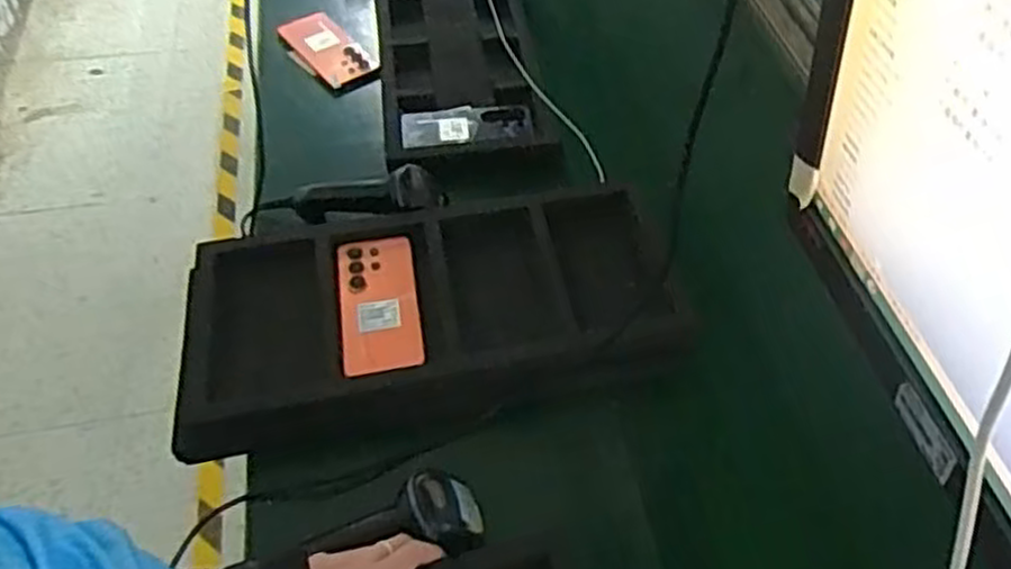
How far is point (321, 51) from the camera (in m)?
1.174
